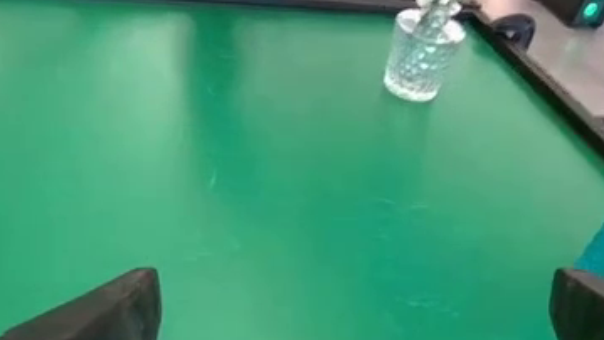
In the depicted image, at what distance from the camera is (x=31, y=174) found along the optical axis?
423 millimetres

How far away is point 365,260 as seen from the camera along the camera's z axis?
0.41 metres

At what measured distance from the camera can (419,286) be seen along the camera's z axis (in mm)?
399

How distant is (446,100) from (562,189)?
165 mm

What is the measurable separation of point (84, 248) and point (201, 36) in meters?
0.34

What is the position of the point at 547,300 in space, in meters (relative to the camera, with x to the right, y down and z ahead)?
(0.189, 0.100, 0.410)

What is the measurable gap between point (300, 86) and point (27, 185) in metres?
0.29

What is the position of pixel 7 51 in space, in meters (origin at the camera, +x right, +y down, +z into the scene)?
(-0.294, -0.118, 0.552)

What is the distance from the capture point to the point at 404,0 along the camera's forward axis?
0.80 m

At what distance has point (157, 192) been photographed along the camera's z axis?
0.43 metres

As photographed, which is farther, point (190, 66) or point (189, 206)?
point (190, 66)

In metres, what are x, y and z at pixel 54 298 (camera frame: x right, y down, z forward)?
(-0.156, 0.081, 0.340)

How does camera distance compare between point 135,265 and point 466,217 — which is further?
point 466,217

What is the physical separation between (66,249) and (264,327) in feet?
0.48

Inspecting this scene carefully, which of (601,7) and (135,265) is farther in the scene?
(601,7)

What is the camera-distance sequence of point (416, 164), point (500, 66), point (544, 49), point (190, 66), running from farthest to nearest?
point (544, 49)
point (500, 66)
point (190, 66)
point (416, 164)

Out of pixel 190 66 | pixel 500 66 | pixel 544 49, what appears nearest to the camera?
pixel 190 66

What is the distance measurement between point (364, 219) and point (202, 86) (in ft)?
0.75

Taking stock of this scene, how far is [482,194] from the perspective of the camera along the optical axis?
502 mm

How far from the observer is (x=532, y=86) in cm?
69.2

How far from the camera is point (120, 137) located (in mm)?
476

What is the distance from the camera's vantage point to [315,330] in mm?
354

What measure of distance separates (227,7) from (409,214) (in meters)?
0.41
